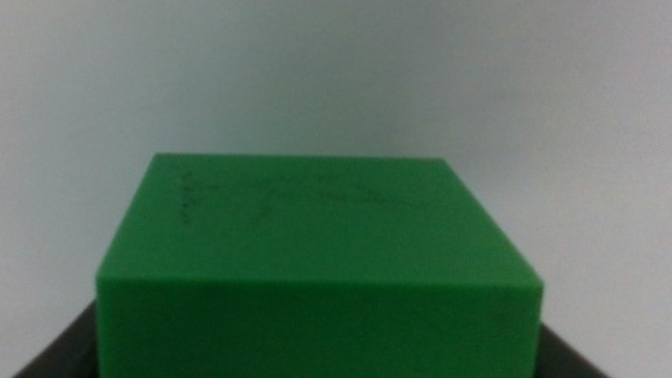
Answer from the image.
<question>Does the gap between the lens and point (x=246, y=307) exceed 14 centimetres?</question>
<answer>nope</answer>
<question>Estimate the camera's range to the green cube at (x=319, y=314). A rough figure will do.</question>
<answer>around 9 centimetres</answer>
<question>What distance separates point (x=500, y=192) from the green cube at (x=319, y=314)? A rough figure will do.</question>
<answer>around 10 centimetres</answer>
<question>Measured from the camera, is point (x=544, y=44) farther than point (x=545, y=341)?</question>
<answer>yep</answer>
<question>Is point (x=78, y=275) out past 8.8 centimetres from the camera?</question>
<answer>yep</answer>
